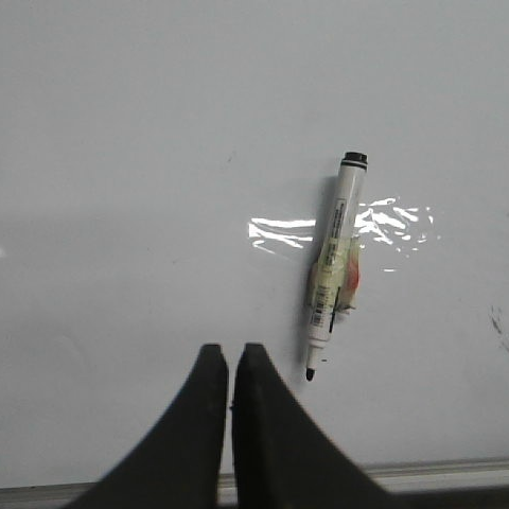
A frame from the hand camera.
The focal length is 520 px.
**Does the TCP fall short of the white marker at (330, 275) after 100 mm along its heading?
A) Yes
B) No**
A

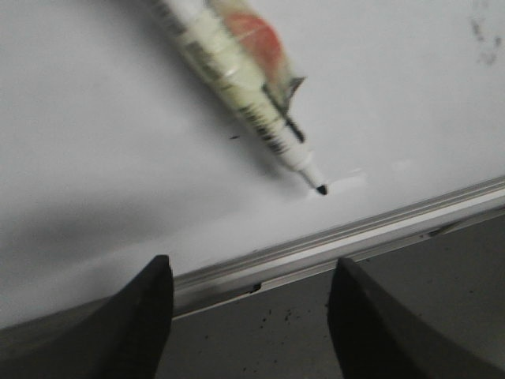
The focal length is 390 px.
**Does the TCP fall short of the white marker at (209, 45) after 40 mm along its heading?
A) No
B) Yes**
A

